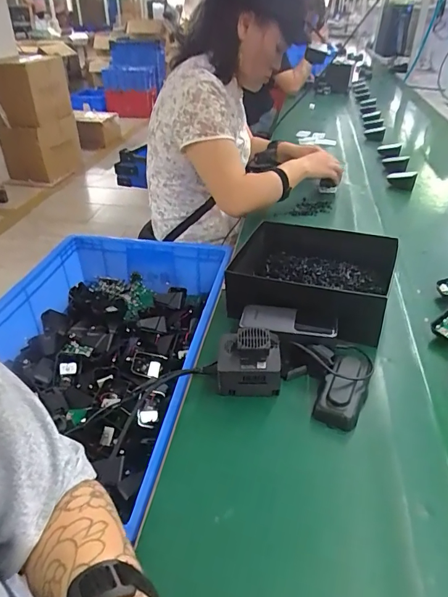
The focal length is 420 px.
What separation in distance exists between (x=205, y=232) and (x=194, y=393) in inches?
24.59

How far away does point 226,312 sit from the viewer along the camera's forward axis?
65.9 centimetres

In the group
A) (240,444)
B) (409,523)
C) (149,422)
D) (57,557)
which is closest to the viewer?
(57,557)

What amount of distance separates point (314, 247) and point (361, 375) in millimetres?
292

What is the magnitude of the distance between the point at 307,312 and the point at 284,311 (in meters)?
0.035

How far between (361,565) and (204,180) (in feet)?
2.679

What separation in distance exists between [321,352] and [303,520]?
0.655 ft

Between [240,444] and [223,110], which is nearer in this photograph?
[240,444]

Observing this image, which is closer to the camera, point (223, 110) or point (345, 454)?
point (345, 454)

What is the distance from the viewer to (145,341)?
793 millimetres

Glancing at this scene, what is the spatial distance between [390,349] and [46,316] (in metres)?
0.649

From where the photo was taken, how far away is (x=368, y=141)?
1.615 meters

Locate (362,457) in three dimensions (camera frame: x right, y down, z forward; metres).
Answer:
(0.151, 0.173, 0.461)

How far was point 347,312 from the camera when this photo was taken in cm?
57.9

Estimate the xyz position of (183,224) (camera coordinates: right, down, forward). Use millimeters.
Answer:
(-105, -192, 1094)

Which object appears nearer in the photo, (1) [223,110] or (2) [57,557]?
(2) [57,557]

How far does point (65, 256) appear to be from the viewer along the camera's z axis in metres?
0.959

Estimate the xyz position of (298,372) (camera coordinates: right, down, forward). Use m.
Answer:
(0.097, 0.097, 0.553)

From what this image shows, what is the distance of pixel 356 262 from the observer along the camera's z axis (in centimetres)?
71.0

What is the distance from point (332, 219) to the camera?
975 millimetres

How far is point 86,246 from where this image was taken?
39.45 inches

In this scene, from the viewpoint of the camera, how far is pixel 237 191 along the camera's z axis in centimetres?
97.4

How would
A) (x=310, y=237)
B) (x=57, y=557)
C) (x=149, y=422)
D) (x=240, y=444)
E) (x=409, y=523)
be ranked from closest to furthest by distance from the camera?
1. (x=57, y=557)
2. (x=409, y=523)
3. (x=240, y=444)
4. (x=149, y=422)
5. (x=310, y=237)
